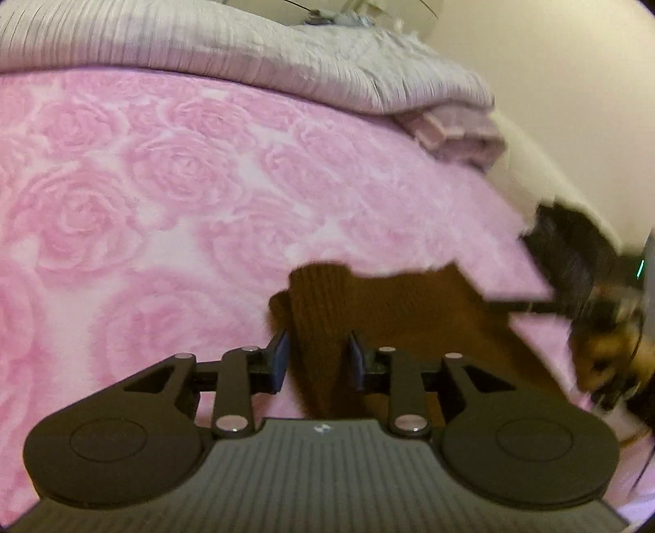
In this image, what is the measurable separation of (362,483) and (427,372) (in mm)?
56

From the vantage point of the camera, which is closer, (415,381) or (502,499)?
(502,499)

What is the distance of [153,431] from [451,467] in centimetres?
6.3

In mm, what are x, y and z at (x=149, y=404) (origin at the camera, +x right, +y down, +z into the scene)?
(-42, 32, 67)

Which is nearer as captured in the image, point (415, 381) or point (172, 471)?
point (172, 471)

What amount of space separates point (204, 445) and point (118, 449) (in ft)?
0.065

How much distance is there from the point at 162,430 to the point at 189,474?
15mm

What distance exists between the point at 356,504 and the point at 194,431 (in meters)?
0.038

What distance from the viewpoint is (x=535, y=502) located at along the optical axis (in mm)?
34

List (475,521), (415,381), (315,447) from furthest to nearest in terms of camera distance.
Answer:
(415,381), (315,447), (475,521)

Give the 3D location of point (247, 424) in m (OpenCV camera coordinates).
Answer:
(-0.016, 0.033, 0.065)

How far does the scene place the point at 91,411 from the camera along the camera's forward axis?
5.9cm

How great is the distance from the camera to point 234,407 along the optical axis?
0.073m

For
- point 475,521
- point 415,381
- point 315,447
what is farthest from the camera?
point 415,381

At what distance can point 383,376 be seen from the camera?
10.2 centimetres

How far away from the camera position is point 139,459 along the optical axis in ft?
0.159

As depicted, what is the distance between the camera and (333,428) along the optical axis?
0.212 feet

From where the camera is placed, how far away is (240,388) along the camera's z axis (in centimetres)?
8.2

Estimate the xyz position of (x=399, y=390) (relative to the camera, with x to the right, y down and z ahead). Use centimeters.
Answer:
(2.3, 3.0, 8.0)

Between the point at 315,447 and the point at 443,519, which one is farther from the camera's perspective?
the point at 315,447

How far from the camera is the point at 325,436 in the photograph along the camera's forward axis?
0.061 m

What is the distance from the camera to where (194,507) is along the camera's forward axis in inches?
1.58
